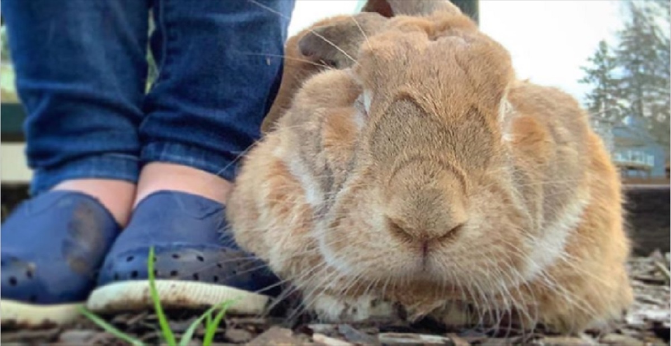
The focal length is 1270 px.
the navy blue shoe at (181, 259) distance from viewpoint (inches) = 31.5
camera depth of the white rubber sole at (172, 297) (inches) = 30.8
